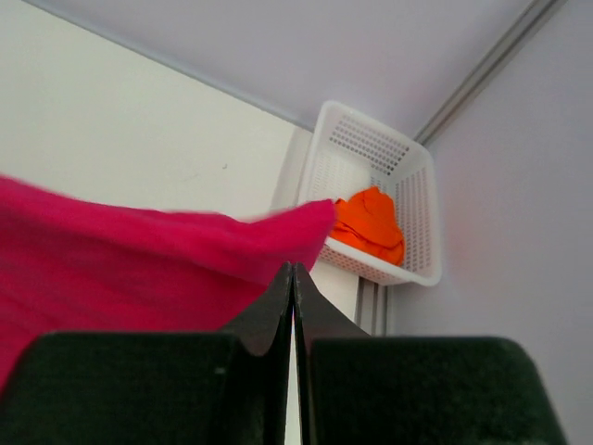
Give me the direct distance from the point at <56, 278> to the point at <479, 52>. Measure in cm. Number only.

73.7

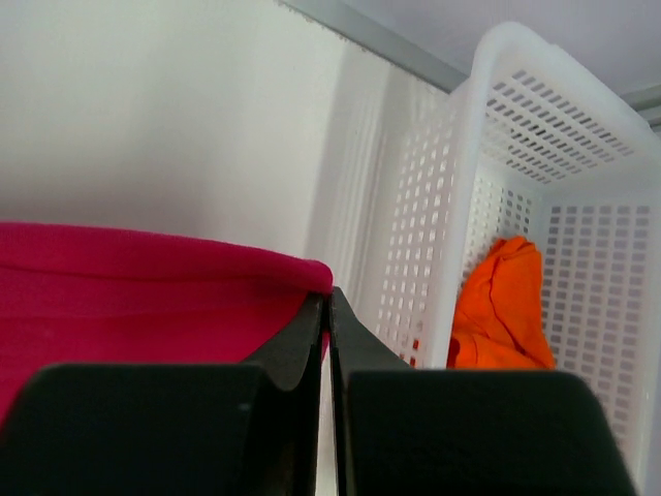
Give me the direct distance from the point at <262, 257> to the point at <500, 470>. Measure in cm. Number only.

13.3

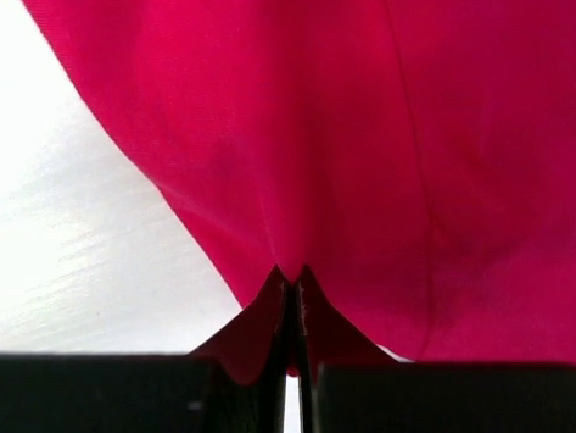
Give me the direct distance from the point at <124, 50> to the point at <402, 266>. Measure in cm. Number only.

10.3

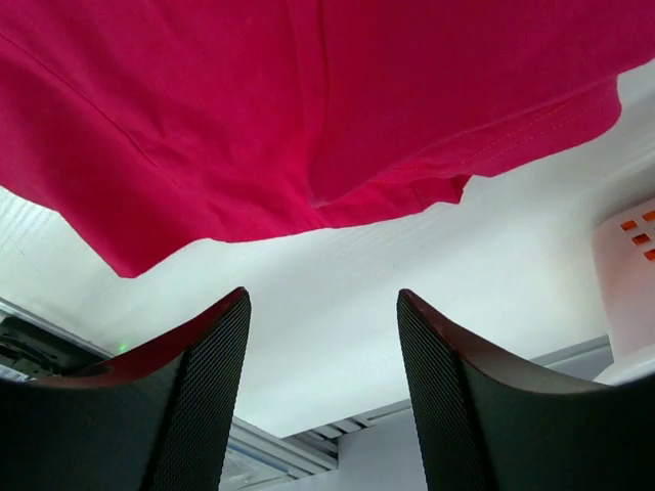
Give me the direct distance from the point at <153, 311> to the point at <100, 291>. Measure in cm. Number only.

4.1

